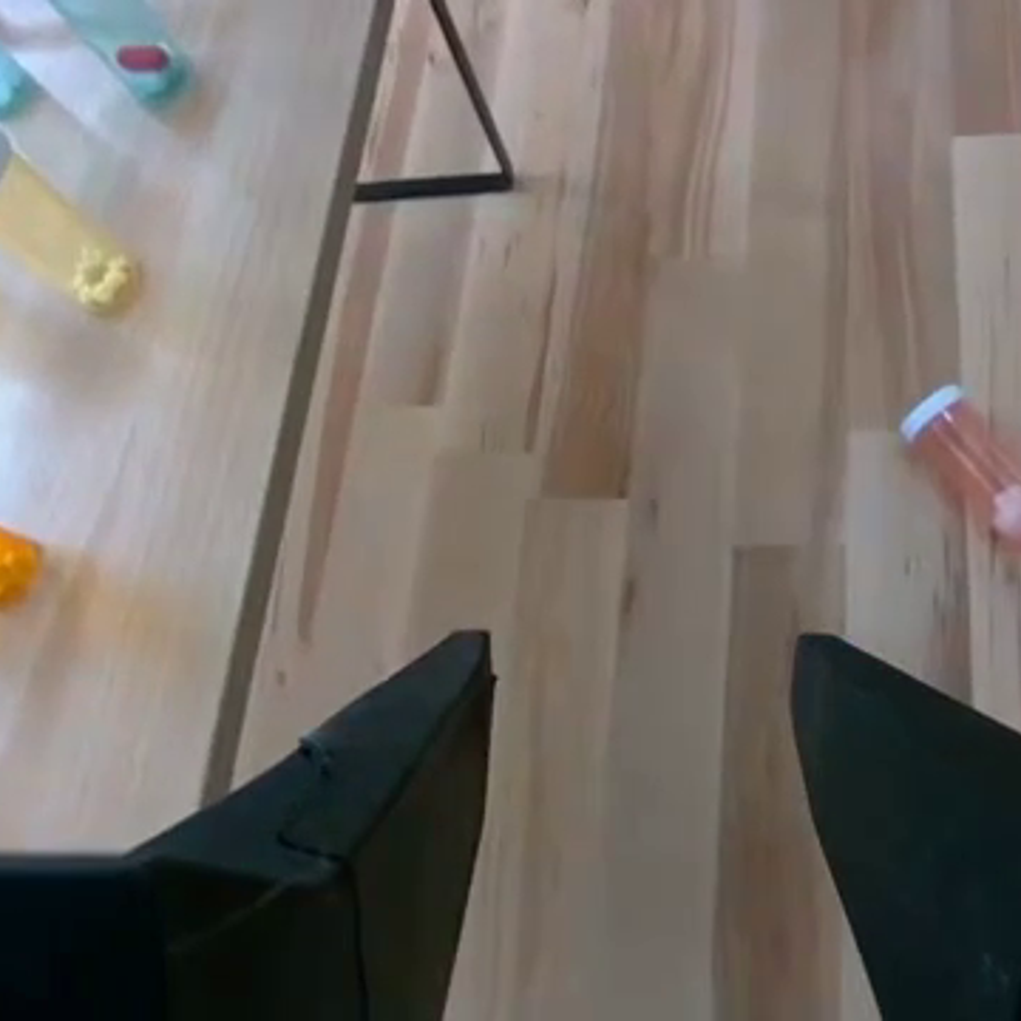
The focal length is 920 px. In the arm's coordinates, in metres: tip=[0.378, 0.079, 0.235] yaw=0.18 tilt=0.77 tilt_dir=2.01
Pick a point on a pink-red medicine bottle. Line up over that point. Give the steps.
Pink-red medicine bottle: at (996, 486)
Going straight down, the gripper lands at: (775, 819)
Offset right in the image ≈ 0.093 m
Offset up in the image ≈ 0.117 m
Image right, in the arm's axes = (cos(yaw), sin(yaw)) = (cos(0.18), sin(0.18)) = (0.984, 0.179)
Image up, in the arm's axes = (-sin(yaw), cos(yaw)) = (-0.179, 0.984)
Move = offset right · image right + offset up · image up = 0.093 · (0.984, 0.179) + 0.117 · (-0.179, 0.984) = (0.071, 0.132) m
Goal = tip + move = (0.378, 0.079) + (0.071, 0.132) = (0.449, 0.211) m
Length of the move = √(0.071² + 0.132²) = 0.150 m
Lined up before moving (within 0.02 m)? 0.150 ≥ 0.02, so no
